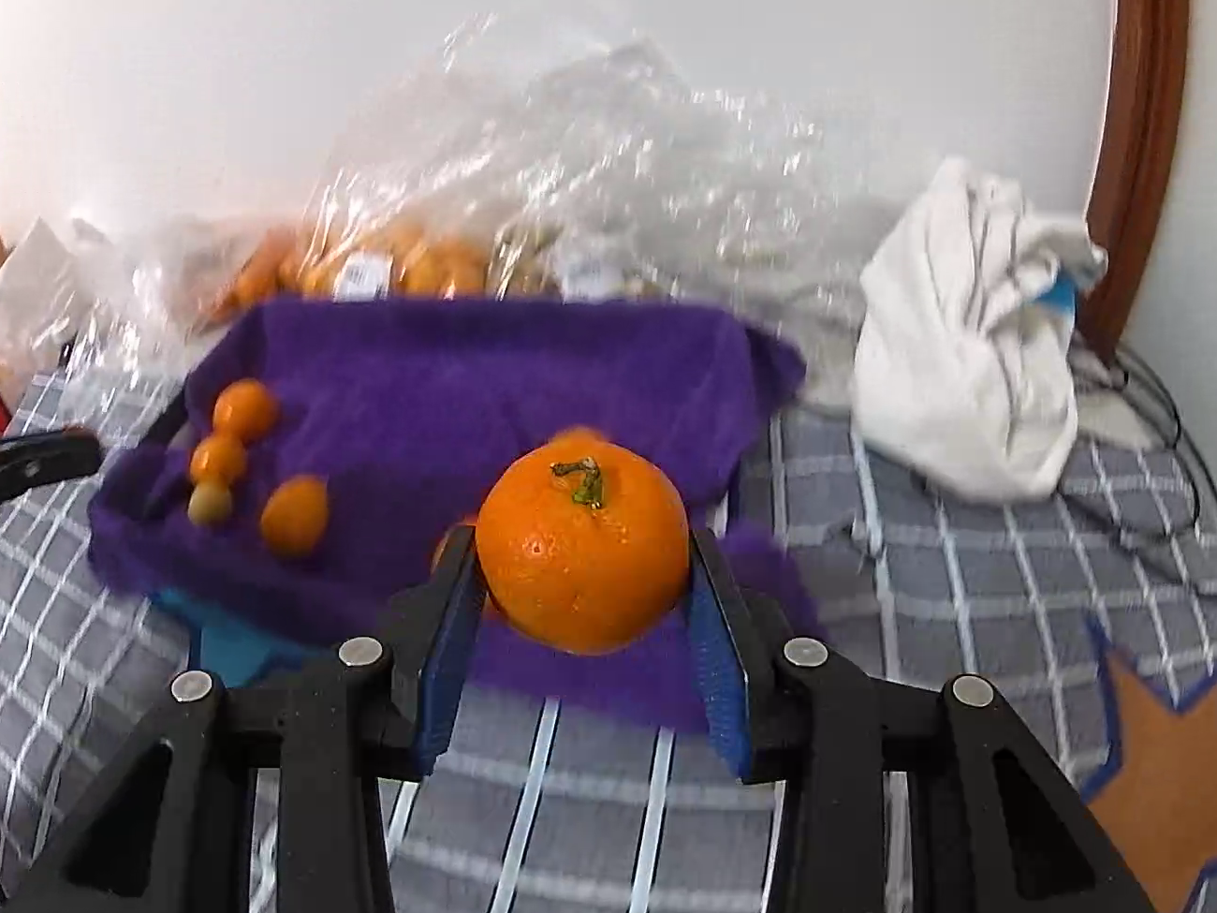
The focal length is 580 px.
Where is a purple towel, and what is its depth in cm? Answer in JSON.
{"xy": [407, 403], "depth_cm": 32.5}
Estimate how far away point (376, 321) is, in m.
0.36
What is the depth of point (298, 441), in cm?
30.3
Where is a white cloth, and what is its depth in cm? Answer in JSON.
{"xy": [963, 390], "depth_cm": 21.5}
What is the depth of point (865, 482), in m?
0.25
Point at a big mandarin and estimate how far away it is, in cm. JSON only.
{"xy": [583, 534], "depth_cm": 9.8}
